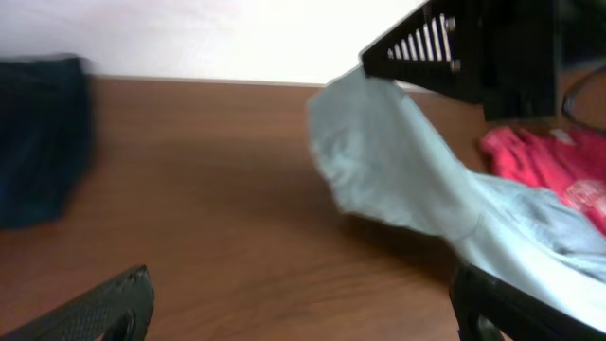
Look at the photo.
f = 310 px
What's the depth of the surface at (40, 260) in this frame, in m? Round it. Looks like 0.30 meters.
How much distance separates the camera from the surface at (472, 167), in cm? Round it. The camera is 60 centimeters from the surface at (472, 167).
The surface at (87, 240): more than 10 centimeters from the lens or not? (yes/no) yes
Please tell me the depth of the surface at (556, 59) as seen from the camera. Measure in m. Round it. The camera is 0.13 meters from the surface at (556, 59).
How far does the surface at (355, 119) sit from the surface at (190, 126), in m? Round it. roughly 0.31 meters
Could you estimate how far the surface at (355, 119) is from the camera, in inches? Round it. Roughly 10 inches.
